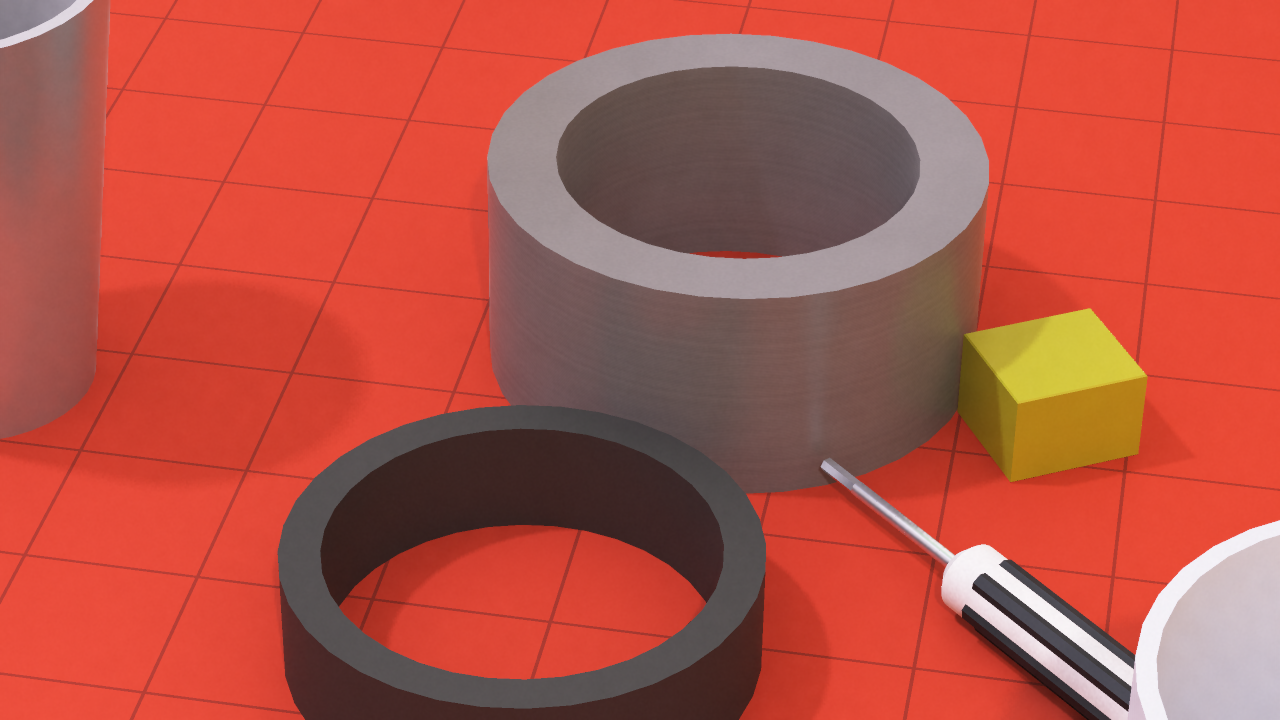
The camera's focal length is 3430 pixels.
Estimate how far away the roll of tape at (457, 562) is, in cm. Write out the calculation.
Actual size ≈ 9.1 cm
Endpoints: (278, 562), (765, 562)
Size in pixels = 765 − 278 = 487 px
Distance from the camera = focal length × actual size ÷ size in pixels = 3430 × 9.1 ÷ 487 = 64.1 cm
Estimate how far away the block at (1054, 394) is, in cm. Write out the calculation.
Actual size ≈ 4.2 cm
Endpoints: (959, 414), (1146, 375)
Size in pixels = √((1146 − 959)² + (414 − 375)²) = 191 px
Distance from the camera = focal length × actual size ÷ size in pixels = 3430 × 4.2 ÷ 191 = 75.4 cm
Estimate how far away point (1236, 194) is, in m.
0.796
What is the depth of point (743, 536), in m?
0.650
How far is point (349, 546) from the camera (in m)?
0.666
